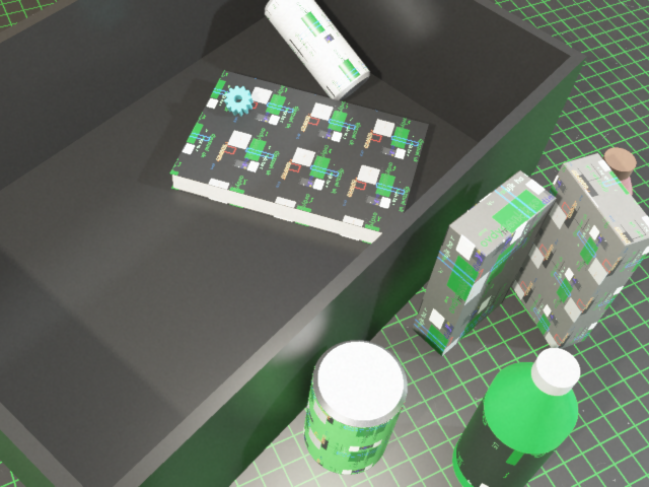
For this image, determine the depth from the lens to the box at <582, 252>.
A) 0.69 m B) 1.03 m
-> A)
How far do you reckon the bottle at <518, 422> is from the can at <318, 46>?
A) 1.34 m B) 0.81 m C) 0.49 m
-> C)
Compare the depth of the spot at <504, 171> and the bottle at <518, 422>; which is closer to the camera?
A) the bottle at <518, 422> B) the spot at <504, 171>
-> A)
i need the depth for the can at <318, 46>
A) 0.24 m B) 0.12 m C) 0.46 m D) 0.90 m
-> D)
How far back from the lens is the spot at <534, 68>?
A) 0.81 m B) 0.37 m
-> A)
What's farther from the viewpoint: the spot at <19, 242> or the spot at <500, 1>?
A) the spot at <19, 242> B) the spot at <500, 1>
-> B)
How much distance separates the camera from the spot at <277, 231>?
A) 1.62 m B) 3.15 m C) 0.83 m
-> C)
